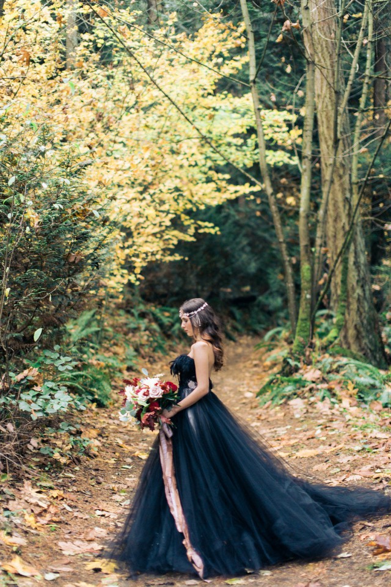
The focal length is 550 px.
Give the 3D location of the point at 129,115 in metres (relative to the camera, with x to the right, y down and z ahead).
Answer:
(-1.03, -2.80, 8.71)

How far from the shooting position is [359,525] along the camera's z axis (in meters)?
4.26

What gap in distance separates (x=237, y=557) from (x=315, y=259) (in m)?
6.20

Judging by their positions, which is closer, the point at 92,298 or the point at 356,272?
the point at 92,298

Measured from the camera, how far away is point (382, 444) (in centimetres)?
599

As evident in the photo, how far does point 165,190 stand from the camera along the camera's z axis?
31.9ft

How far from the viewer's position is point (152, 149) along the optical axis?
9.04m

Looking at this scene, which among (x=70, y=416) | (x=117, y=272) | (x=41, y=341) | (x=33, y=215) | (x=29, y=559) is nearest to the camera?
(x=29, y=559)

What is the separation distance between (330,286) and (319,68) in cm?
450

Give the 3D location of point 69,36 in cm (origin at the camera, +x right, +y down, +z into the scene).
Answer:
(-185, -378, 817)

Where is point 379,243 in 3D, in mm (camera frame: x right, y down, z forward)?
(4422, -1207, 13344)

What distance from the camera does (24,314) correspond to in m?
5.24

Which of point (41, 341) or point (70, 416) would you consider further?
point (70, 416)

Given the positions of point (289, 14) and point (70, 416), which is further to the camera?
point (289, 14)

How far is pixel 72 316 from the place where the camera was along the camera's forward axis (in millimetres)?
5820

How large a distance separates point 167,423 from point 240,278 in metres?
14.1

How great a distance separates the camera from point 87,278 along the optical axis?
604 centimetres

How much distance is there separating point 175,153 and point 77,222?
5.71 meters

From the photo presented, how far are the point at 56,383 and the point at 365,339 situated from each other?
6645 mm

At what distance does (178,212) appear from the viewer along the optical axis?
34.5 ft

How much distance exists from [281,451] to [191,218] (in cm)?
949

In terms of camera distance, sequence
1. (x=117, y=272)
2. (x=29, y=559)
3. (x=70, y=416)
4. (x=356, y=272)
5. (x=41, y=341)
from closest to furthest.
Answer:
(x=29, y=559) → (x=41, y=341) → (x=70, y=416) → (x=117, y=272) → (x=356, y=272)

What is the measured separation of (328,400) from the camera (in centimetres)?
798
